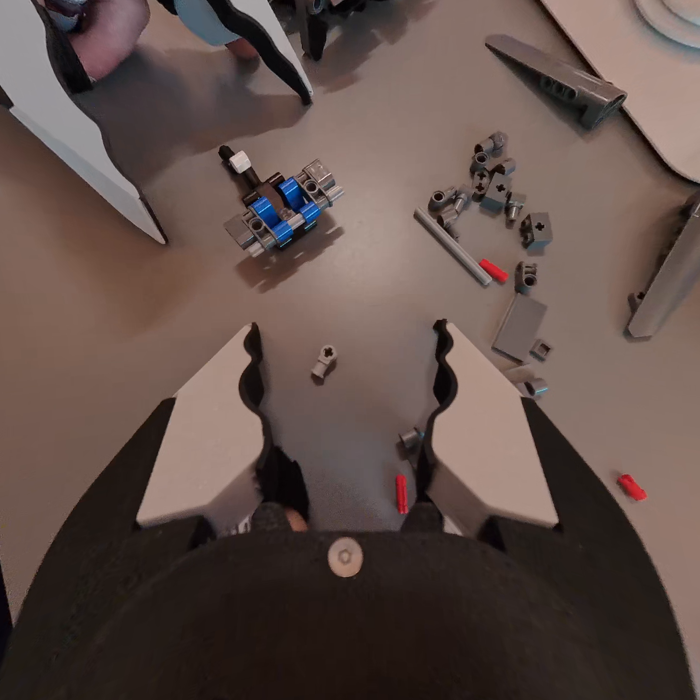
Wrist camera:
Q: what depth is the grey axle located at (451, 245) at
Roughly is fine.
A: 16 centimeters.
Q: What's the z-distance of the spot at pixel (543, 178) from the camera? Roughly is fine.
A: 17 centimeters.
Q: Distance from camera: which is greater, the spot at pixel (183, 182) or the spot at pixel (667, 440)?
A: The spot at pixel (183, 182).
